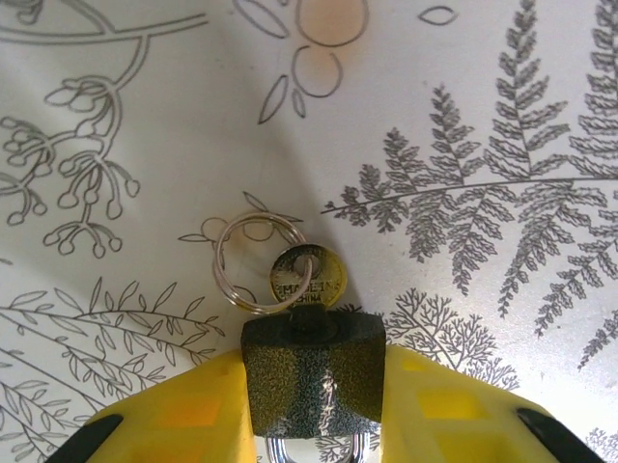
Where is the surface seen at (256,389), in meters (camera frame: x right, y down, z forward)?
(-0.011, 0.032, 0.076)

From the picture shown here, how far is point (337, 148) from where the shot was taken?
0.076 m

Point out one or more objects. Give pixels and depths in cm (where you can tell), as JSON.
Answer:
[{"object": "key", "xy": [309, 357], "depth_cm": 8.0}, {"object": "wire ring", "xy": [252, 262]}]

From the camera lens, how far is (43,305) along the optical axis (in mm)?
85

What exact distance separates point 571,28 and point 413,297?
63 mm

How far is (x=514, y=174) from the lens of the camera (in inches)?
3.17

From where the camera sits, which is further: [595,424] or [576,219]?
[595,424]

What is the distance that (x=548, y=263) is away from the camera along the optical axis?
0.089 metres

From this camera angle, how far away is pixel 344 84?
7.2 cm

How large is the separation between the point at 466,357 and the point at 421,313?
20mm

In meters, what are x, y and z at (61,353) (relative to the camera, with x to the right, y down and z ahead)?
(-0.061, 0.029, 0.090)

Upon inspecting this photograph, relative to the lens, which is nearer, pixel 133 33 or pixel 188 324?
pixel 133 33

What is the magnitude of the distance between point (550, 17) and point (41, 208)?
107 mm

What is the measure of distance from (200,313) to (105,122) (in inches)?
1.80

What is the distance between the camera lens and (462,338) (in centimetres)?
9.5

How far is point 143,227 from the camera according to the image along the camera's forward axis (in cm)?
8.0

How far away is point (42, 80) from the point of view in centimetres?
6.9

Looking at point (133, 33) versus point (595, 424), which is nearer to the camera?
point (133, 33)
